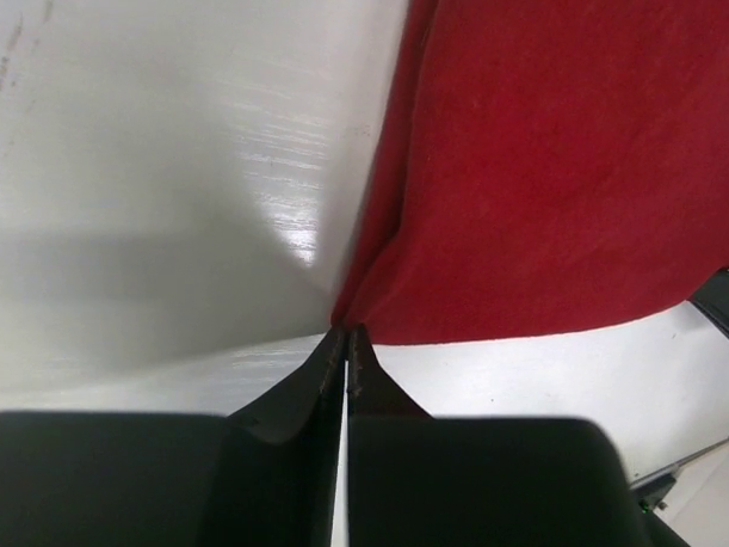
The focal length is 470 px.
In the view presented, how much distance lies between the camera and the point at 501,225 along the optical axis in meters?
0.152

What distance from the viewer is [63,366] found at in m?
0.114

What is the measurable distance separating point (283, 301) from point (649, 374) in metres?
0.313

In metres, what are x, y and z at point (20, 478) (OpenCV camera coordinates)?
(-0.023, 0.014, 0.031)

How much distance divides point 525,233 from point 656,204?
7.3cm

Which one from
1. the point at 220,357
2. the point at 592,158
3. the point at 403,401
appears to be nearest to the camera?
the point at 403,401

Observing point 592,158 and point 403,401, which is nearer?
point 403,401

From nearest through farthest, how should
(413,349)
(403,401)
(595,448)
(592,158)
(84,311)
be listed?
(595,448), (403,401), (84,311), (592,158), (413,349)

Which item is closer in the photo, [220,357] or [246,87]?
[246,87]

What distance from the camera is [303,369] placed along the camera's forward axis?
105 mm

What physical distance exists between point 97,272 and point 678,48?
184 millimetres

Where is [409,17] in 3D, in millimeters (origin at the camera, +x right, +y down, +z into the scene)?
(11, -61, 111)

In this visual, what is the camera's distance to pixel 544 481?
1.22 inches

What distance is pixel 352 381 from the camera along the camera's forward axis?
9.8 centimetres

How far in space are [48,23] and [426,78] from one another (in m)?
0.079

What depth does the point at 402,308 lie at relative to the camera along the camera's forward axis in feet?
0.501

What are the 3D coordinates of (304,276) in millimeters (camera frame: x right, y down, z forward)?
(-17, 1, 137)

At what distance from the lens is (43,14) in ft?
0.265

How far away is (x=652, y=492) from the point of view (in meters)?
0.506

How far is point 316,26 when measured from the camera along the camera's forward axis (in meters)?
0.104

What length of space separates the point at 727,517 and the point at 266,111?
87.8 centimetres

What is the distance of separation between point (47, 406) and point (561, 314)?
189mm
